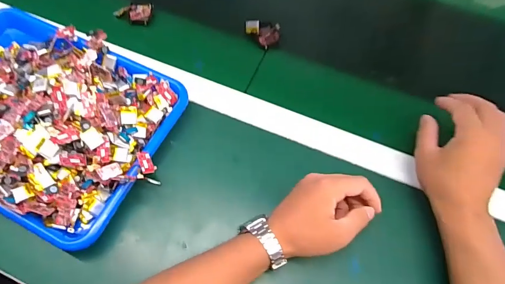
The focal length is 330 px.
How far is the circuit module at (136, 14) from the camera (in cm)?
53.3
